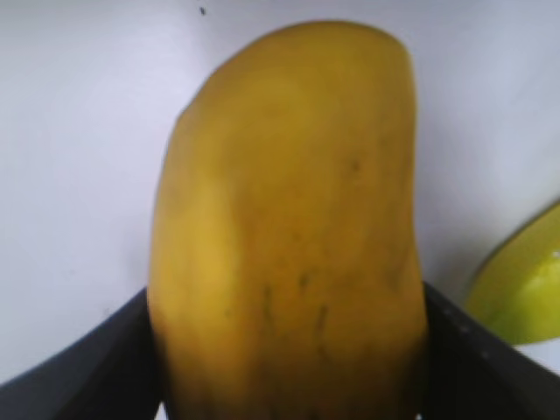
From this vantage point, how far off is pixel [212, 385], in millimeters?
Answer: 79 mm
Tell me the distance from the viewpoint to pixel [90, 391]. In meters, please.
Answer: 0.07 m
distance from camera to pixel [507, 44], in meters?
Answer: 0.14 m
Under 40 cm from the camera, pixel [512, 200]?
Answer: yes
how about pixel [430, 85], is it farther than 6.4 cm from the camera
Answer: yes
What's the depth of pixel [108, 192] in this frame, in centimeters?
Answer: 15 cm
